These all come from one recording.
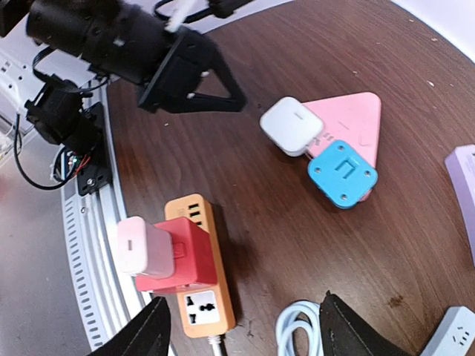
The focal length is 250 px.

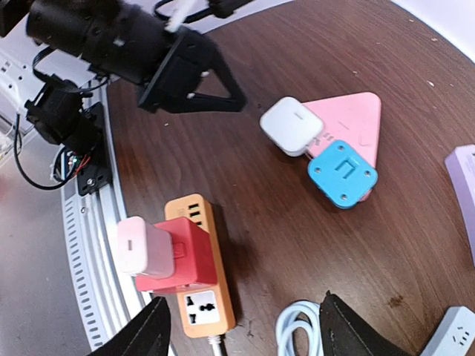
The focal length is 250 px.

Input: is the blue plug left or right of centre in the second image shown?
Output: right
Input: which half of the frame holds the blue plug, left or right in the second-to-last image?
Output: right
